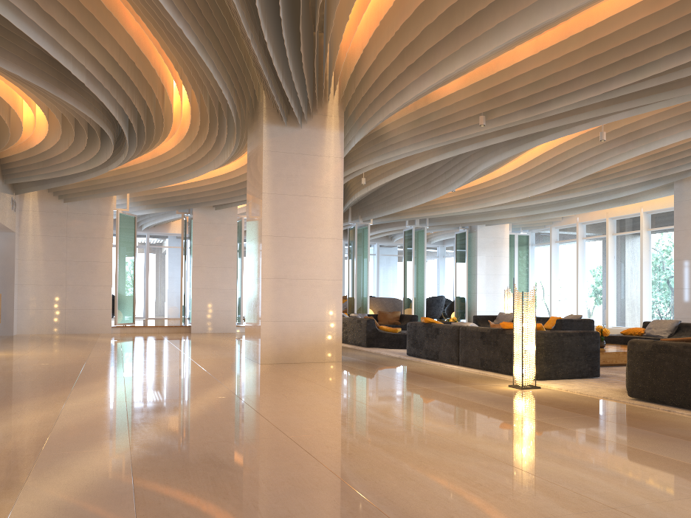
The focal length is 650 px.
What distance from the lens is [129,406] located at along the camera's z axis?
223 inches

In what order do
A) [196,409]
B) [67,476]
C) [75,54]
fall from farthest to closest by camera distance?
[75,54] > [196,409] > [67,476]

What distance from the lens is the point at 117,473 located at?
3480 mm

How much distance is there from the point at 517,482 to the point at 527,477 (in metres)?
0.11

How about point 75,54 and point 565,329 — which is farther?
point 565,329

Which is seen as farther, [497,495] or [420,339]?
[420,339]

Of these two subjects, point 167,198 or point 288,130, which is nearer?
point 288,130

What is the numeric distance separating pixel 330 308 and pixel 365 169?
4088mm

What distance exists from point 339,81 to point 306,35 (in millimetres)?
1694

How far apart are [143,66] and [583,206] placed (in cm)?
1317

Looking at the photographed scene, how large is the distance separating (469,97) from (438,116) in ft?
2.39

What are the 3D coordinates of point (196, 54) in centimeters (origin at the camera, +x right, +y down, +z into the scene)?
(-164, -226, 745)

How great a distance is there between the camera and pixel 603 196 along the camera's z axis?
16.1 metres

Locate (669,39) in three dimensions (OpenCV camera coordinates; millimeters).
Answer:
(3454, -2338, 6909)

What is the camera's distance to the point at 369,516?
108 inches

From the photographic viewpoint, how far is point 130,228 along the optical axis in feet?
62.8

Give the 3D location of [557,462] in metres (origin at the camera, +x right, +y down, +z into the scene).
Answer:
(1.22, 1.17, 3.67)

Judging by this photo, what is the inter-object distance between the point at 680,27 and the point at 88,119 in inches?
319

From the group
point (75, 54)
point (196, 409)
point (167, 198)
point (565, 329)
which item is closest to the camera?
point (196, 409)

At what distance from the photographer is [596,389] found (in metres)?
6.74

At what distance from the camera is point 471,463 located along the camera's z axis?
3.65 m

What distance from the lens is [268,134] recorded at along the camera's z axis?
9.78 meters

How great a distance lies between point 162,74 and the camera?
30.6 ft
